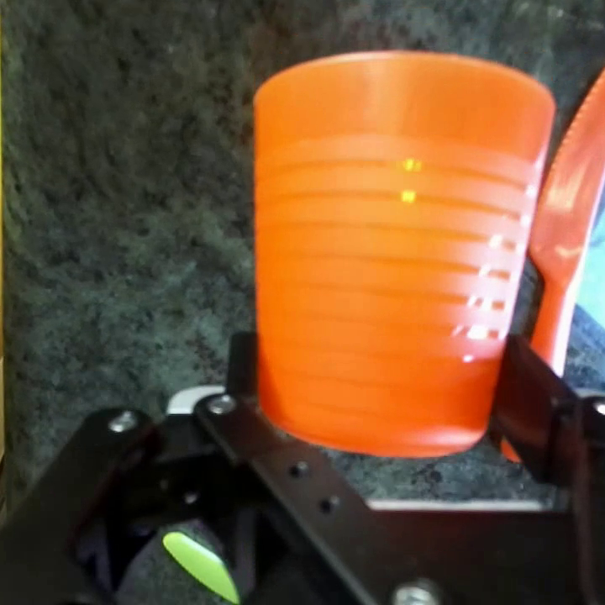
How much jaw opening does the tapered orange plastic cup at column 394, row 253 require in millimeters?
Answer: 63mm.
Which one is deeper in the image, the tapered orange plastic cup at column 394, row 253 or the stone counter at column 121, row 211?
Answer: The stone counter.
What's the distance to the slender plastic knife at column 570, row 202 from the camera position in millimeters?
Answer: 222mm.
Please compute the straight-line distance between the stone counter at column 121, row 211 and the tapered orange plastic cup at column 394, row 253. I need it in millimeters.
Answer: 118mm.
